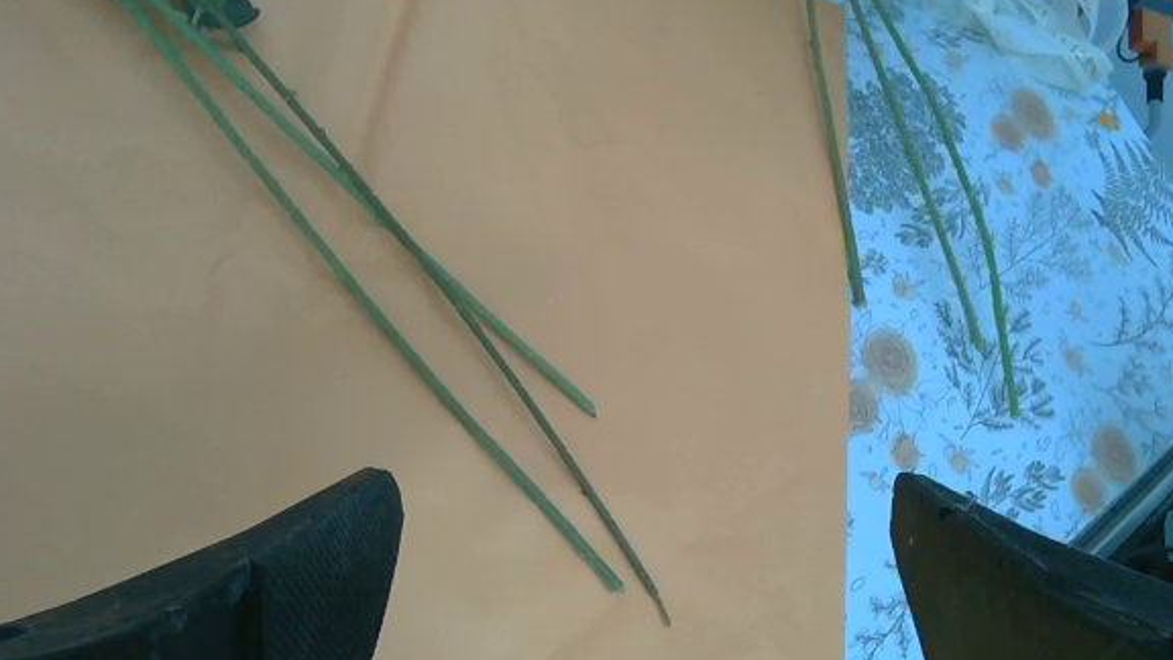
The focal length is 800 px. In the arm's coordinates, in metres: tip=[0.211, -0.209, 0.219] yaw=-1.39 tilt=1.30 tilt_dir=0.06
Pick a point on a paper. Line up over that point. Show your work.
Paper: pixel (573, 90)
Going straight down, the gripper lands at: (450, 615)
Error right in the picture ≈ 0.038 m
Error up in the picture ≈ 0.278 m
Picture right, in the arm's axes = (cos(yaw), sin(yaw)) = (cos(-1.39), sin(-1.39)) = (0.180, -0.984)
Picture up, in the arm's axes = (-sin(yaw), cos(yaw)) = (0.984, 0.180)
Move = error right · picture right + error up · picture up = 0.038 · (0.180, -0.984) + 0.278 · (0.984, 0.180) = (0.280, 0.013) m
Goal = tip + move = (0.211, -0.209) + (0.280, 0.013) = (0.491, -0.196) m
Distance to move = √(0.280² + 0.013²) = 0.280 m
Already lined up (within 0.02 m)? 0.280 ≥ 0.02, so no
